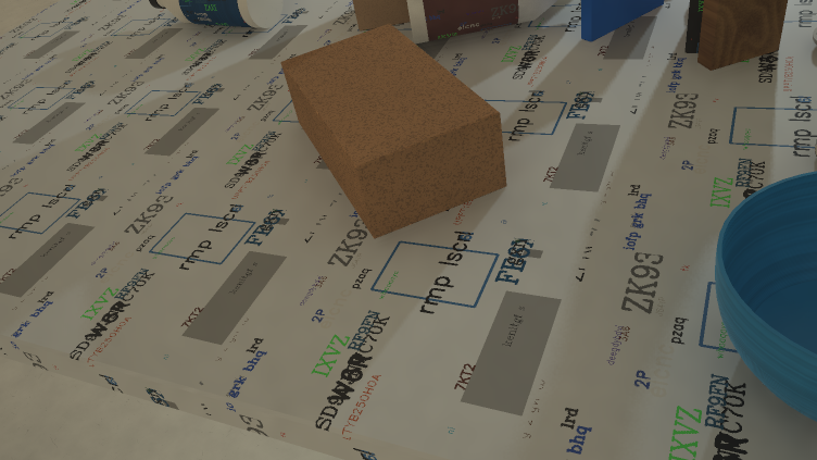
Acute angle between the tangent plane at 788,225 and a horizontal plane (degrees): 75
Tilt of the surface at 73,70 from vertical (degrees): 90
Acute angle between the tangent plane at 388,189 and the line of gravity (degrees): 0
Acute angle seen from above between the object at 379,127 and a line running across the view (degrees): 67
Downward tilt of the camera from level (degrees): 38
